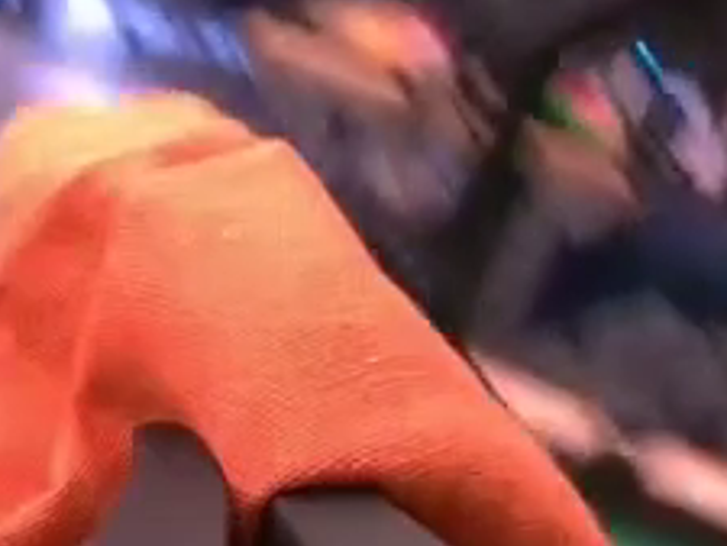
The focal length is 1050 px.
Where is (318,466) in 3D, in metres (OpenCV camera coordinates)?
(-0.004, 0.016, 0.087)

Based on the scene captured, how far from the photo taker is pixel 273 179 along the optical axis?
11.9cm

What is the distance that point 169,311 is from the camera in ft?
0.34

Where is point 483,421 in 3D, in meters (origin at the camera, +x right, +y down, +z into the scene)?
(0.010, 0.013, 0.094)

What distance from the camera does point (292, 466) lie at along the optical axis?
3.45 inches

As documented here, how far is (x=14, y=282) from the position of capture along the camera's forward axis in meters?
0.12

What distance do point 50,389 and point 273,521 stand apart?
4.9 centimetres

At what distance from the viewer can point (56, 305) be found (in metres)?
0.12

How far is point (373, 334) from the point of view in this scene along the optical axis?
0.325 feet

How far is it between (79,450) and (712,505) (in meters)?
0.85

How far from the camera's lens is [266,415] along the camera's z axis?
9.1cm

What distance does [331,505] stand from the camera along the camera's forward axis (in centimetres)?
8.4

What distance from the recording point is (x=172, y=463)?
9.1 cm

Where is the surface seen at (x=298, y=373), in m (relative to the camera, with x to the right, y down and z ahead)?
(-0.006, 0.009, 0.094)
